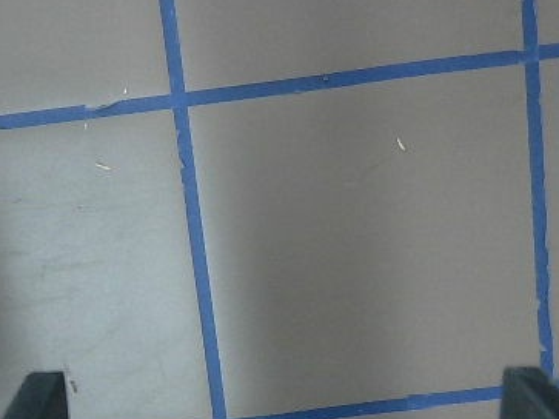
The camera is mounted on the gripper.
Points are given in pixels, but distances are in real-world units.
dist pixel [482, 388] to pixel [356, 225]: 152 millimetres.
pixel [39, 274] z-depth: 489 millimetres.
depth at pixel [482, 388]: 527 millimetres.
